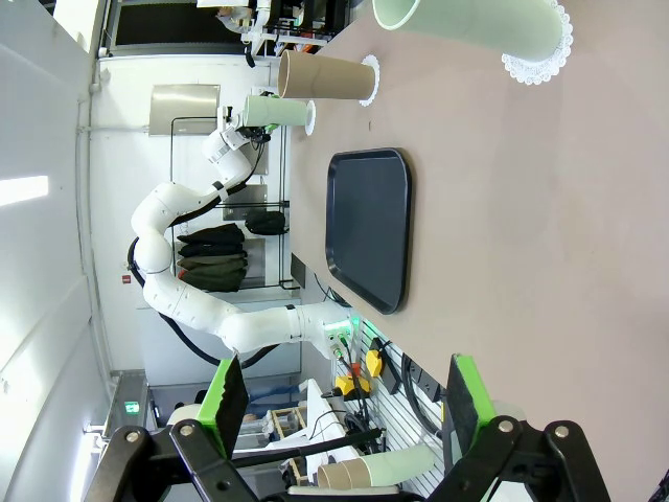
viewer distance to point 164,149	390.2 cm.
further back: point 139,190 or point 312,164	Point 139,190.
distance between point 394,97 and point 284,91	17.8 cm.
sensor-to-point 326,139 distance	86.1 cm.
depth reading for point 394,97	55.2 cm.
point 116,329 depth (from camera)	414.3 cm.
point 284,91 observed depth	57.3 cm.
point 139,190 → point 116,329 length	174.7 cm.
